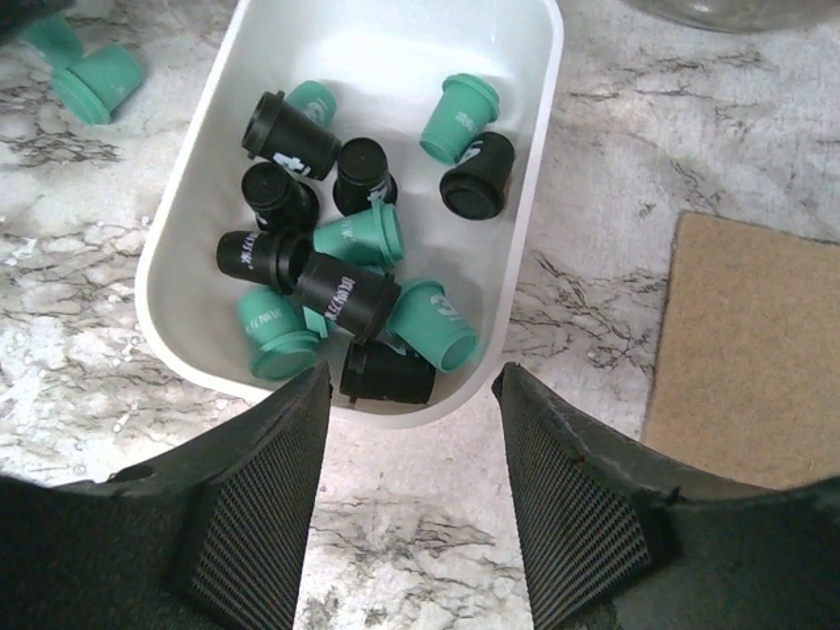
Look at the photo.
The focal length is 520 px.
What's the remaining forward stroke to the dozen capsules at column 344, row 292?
Close to 7.3 cm.
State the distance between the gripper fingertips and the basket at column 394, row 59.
24.9 cm away.
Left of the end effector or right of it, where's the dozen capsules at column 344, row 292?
That's left.
